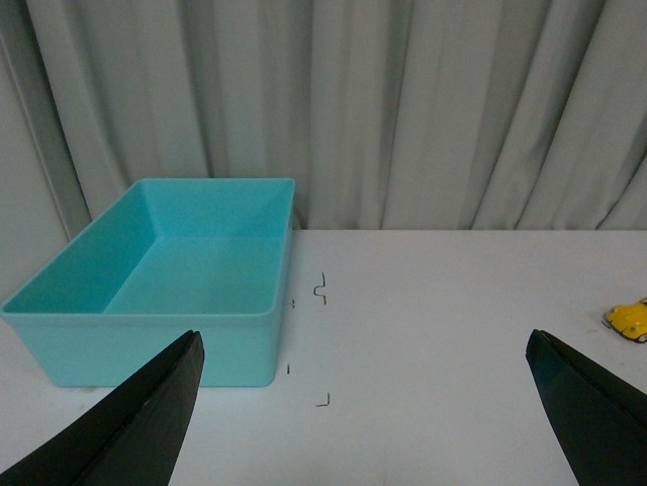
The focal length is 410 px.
Question: Say how far the spot at pixel <297, 146> is from the spot at pixel <386, 188>. I need it in mm. No need to be exact.
Answer: 149

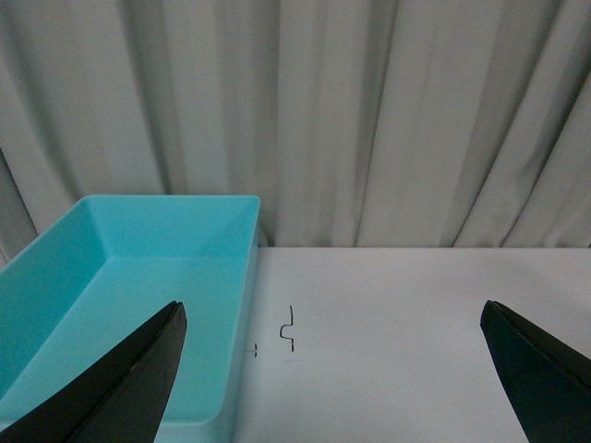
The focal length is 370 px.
Question: Say how far the spot at pixel <123, 401> is from the spot at pixel <266, 370>. I need it in mm. No need to be exact.
Answer: 332

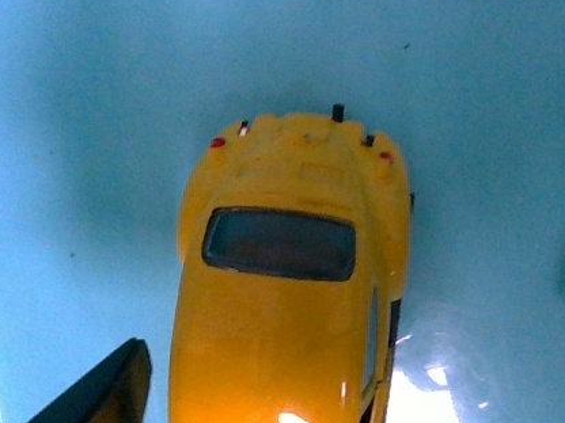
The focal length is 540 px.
Question: Say how far the spot at pixel <329, 395> is from the spot at pixel <137, 388>. I need it in mm. No need to be exact.
Answer: 31

